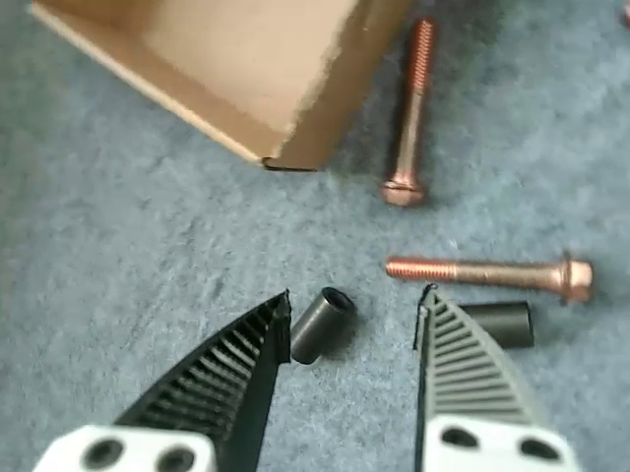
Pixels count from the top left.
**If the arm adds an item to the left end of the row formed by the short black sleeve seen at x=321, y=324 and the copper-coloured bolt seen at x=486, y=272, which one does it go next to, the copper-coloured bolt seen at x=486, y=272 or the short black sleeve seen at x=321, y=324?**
the short black sleeve

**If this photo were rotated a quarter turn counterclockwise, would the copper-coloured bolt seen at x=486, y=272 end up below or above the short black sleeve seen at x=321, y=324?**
above

